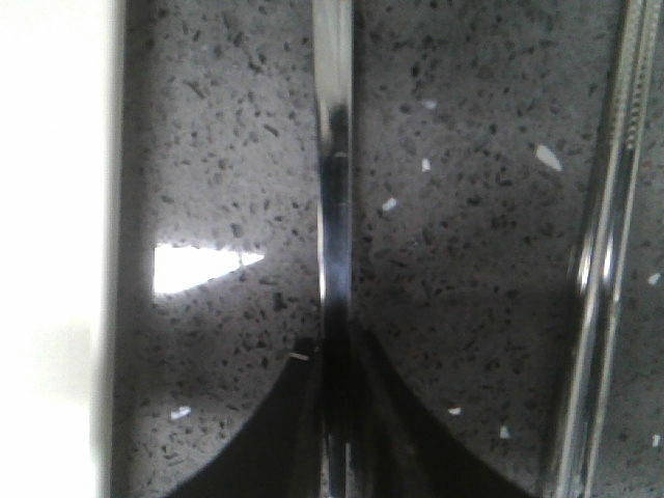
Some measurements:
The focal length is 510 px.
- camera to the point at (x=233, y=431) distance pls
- Looks like 13 cm.
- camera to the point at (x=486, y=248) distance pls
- Looks like 12 cm.
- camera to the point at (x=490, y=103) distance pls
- Looks like 12 cm.
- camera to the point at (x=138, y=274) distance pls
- Looks like 12 cm.
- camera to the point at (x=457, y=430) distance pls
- Looks like 13 cm.
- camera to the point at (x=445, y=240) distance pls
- Looks like 12 cm.
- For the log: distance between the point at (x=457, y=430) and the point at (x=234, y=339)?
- 6 cm or so.
